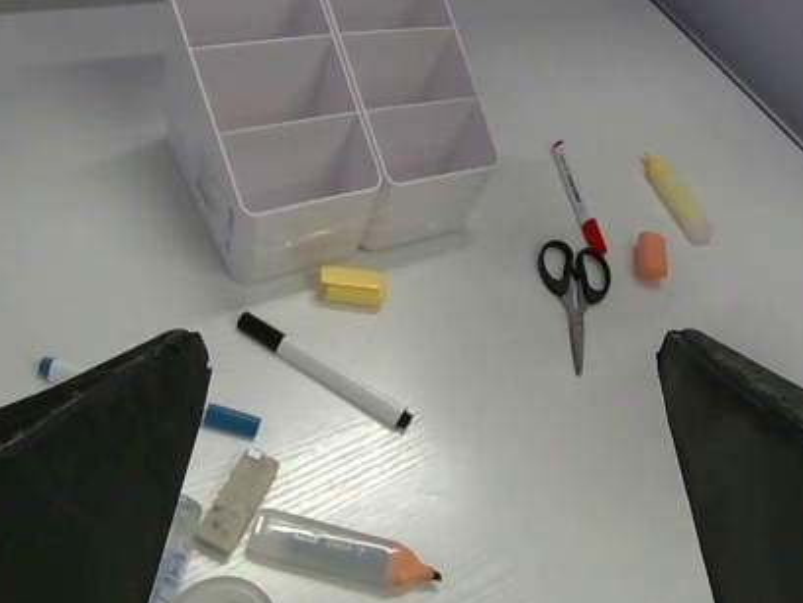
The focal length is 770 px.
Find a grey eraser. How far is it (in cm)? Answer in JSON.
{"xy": [236, 499], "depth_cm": 40.2}
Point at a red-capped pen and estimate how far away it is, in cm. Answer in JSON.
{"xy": [574, 195], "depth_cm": 64.8}
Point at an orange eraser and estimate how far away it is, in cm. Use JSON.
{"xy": [650, 256], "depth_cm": 61.4}
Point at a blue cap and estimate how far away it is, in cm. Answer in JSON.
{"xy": [232, 419], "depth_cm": 42.8}
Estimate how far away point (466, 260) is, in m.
0.567
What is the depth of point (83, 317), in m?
0.444
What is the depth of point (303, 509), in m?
0.415
